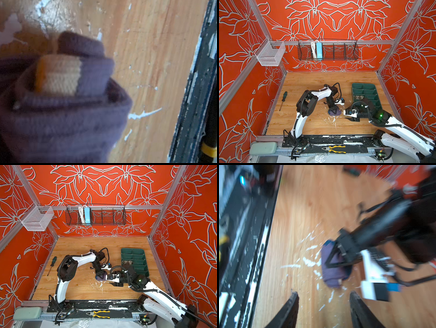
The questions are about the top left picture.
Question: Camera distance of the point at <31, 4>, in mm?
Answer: 82 millimetres

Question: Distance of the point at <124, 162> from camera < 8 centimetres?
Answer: No

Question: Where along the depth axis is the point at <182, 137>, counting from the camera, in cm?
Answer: 27.4 centimetres

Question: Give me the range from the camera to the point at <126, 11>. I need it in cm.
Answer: 13.1 centimetres

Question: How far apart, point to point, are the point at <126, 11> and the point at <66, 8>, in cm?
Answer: 4.9 centimetres

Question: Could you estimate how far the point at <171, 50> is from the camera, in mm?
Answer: 187 millimetres

